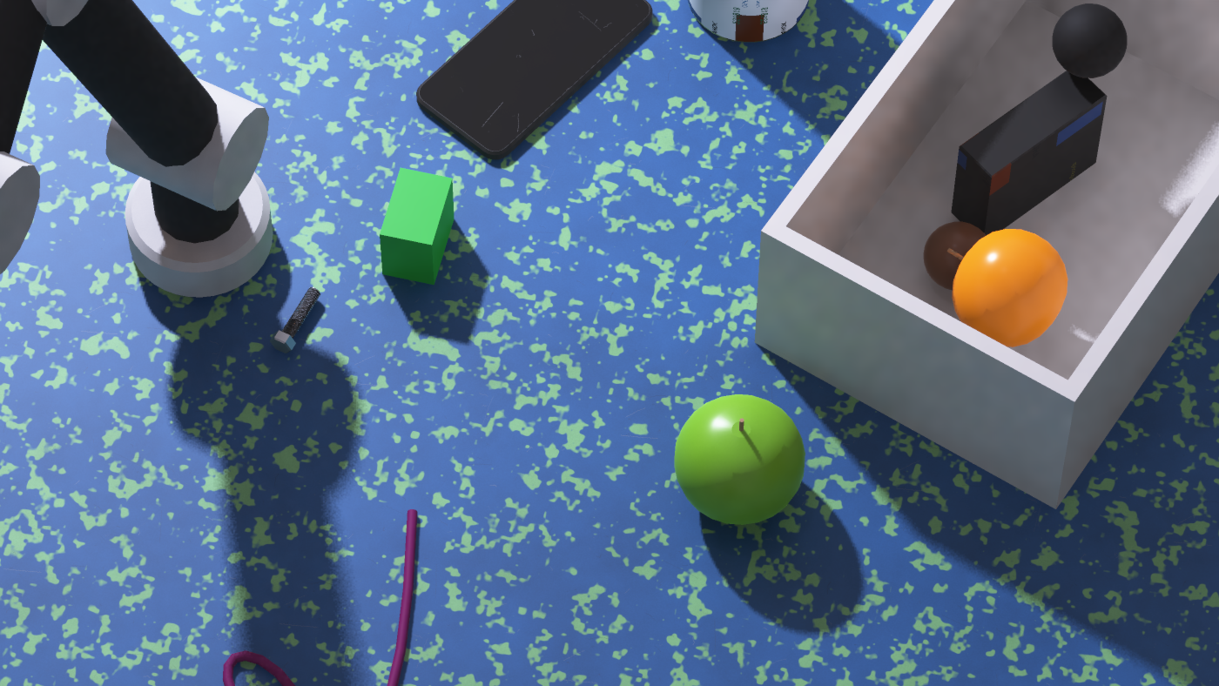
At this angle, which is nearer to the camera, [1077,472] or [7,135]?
[7,135]

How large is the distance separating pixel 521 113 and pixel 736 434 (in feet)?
0.94

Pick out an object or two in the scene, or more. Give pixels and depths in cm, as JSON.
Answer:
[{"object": "bolt", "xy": [294, 322], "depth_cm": 271.4}, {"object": "block", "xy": [417, 225], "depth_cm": 270.8}]

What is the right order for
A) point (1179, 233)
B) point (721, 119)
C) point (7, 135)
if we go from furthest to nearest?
point (721, 119)
point (1179, 233)
point (7, 135)

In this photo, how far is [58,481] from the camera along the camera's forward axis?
2671 mm

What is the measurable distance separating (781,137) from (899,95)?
119 millimetres

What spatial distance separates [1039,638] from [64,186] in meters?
0.63

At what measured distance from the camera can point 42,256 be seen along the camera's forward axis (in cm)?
274.8

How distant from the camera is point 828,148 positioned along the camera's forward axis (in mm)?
2645

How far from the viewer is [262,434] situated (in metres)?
2.69

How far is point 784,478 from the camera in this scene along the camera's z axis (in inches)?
103.00

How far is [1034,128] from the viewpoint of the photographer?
270.6 cm

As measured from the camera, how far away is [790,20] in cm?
281.8

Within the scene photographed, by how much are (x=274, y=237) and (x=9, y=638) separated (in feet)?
0.97

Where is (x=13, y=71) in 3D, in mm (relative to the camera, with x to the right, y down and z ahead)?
(-288, -131, 2292)

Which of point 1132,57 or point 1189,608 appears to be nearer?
point 1189,608

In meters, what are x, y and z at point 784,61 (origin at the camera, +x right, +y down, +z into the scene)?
(0.104, -0.168, 2.820)

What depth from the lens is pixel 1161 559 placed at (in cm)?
264.8
